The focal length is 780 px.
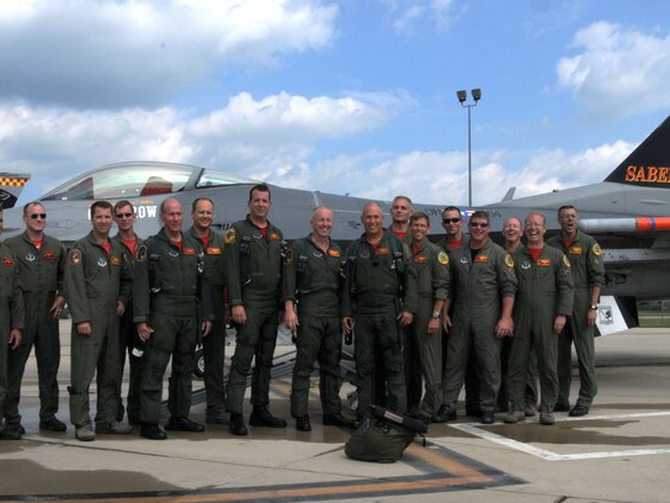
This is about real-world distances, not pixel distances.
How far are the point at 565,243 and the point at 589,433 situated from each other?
6.53 feet

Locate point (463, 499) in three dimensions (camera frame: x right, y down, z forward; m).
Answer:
(0.67, 1.30, 4.11)

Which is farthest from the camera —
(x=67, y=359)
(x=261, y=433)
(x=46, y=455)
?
(x=67, y=359)

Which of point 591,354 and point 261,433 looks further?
point 591,354

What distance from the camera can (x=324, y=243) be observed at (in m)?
6.41

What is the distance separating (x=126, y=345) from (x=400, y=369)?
2270mm

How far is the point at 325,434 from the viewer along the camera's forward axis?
20.2 feet

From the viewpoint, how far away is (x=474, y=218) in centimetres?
696

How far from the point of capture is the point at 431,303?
6.68 m

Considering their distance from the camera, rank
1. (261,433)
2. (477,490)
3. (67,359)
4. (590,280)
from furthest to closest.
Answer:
(67,359) → (590,280) → (261,433) → (477,490)

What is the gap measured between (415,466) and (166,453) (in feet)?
5.61

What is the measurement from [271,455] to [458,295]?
248 centimetres

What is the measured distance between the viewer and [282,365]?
865 cm

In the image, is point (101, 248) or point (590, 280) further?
point (590, 280)

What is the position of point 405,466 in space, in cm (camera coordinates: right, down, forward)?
(45, 137, 498)

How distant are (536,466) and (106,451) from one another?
2.89m

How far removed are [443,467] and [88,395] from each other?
9.11ft

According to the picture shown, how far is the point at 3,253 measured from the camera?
5.85 metres

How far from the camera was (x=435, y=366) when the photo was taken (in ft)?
22.0

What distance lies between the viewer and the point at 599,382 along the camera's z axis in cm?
1060

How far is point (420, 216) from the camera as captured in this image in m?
6.88

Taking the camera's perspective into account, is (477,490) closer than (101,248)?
Yes

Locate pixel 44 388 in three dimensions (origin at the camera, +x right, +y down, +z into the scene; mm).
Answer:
(-2360, 1117, 6353)
